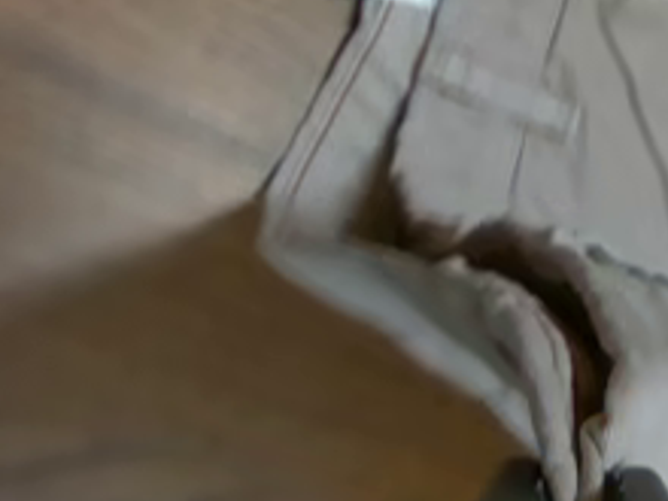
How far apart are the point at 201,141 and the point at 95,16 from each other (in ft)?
0.144

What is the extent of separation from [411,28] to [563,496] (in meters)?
0.242

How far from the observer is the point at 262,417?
0.307m

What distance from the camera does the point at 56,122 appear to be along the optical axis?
0.288m

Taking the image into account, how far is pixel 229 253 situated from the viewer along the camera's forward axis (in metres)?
0.302

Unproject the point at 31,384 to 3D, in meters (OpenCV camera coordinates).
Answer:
(-0.076, 0.034, 0.290)

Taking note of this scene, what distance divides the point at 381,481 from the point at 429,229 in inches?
3.14

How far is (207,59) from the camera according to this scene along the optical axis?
0.298 m

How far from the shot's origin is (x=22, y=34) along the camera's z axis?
28.5cm

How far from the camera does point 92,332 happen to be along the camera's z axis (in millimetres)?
294

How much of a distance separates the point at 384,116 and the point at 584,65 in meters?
0.074

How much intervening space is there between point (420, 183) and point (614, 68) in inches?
3.29

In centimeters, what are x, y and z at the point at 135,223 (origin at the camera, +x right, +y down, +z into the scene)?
(-5.3, -0.8, 29.5)

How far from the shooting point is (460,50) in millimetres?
315

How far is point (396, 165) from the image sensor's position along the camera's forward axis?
1.004 feet

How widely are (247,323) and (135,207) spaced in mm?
45

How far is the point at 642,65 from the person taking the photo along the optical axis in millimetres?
331

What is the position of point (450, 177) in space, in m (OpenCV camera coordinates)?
(0.037, -0.023, 0.312)
